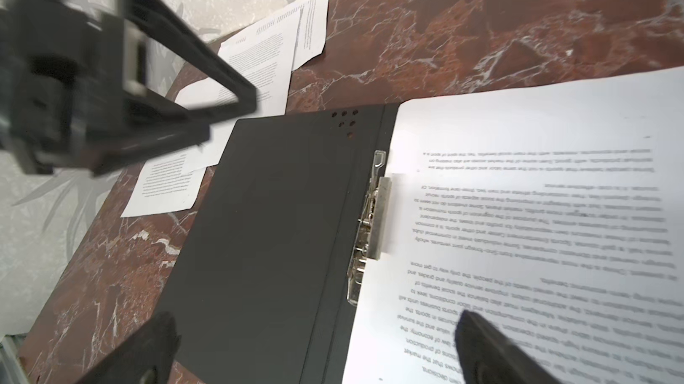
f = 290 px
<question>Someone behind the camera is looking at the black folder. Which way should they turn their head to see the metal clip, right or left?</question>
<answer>Right</answer>
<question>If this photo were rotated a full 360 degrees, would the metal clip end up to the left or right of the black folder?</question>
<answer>Right</answer>
